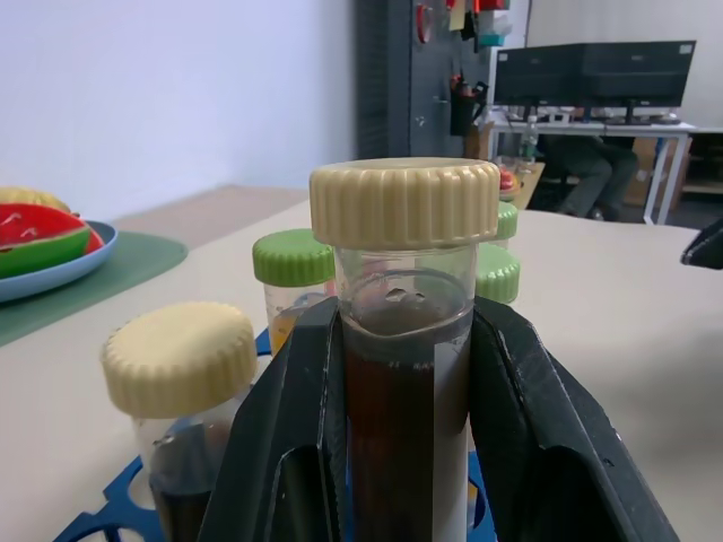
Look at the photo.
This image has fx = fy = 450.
Checking: how far is pixel [356, 221] from my camera right now? A rough figure will do. -> 7 centimetres
How far does pixel [18, 358] lie from the point of view of this shot? A rough figure will do. -> 31 centimetres
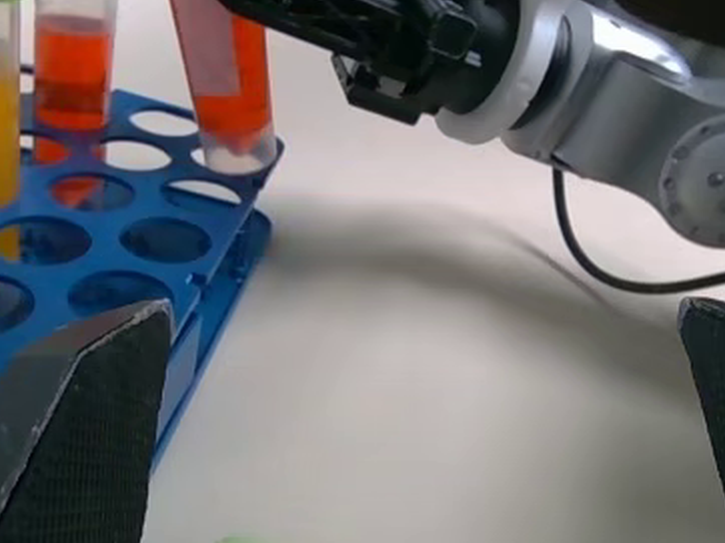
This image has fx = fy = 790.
Checking: how far is pixel [397, 21] from my camera right now? A rough figure will do. -> 26 centimetres
How far does pixel [351, 383] lie from the point of view of this shot? A rough figure will do. -> 27 centimetres
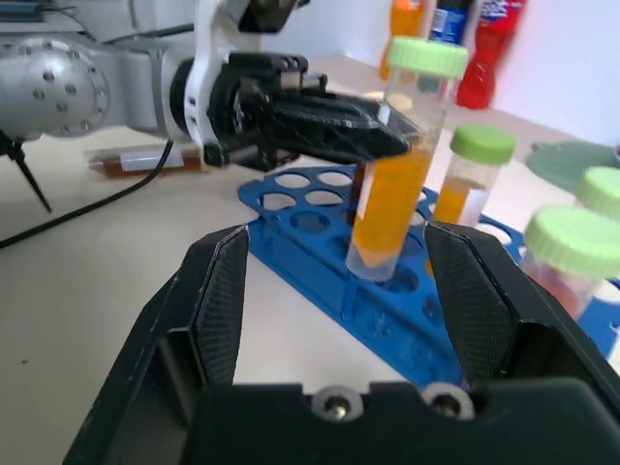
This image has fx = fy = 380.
Checking: how far is the brownish tube at [145, 159] from my camera right now? A rough figure will do. -> 35 centimetres
How far does pixel [232, 46] lie from the point of view of this shot? A rough figure will do. -> 20 centimetres
